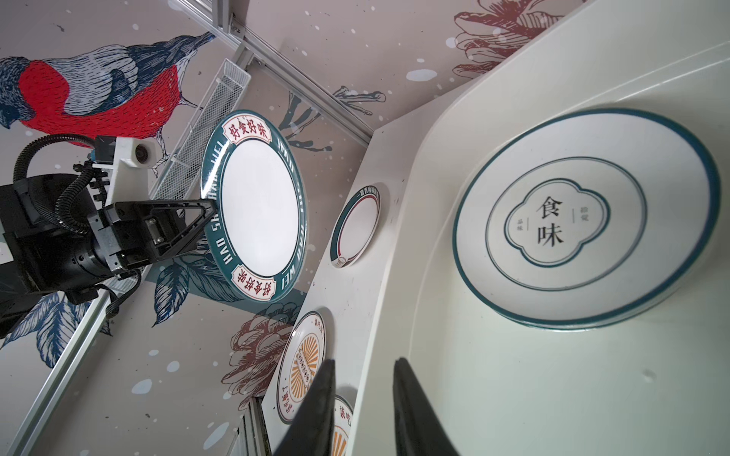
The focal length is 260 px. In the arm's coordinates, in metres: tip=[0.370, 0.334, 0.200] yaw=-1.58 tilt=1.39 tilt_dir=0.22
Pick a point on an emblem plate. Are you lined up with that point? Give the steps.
Emblem plate: pixel (584, 220)
Where the gripper would land if lowered straight down: (566, 432)
Error right in the image ~ 0.084 m
Error up in the image ~ 0.112 m
Image right, in the arm's axes = (cos(yaw), sin(yaw)) = (cos(-1.58), sin(-1.58)) = (-0.009, -1.000)
Image up, in the arm's axes = (-sin(yaw), cos(yaw)) = (1.000, -0.009)
Move = error right * image right + error up * image up = 0.084 * (-0.009, -1.000) + 0.112 * (1.000, -0.009) = (0.111, -0.085) m
New position = tip + move = (0.370, 0.334) + (0.111, -0.085) = (0.481, 0.249) m
Distance to move = sqrt(0.111**2 + (-0.085)**2) = 0.140 m
Lined up (within 0.02 m)? 0.140 >= 0.02, so no
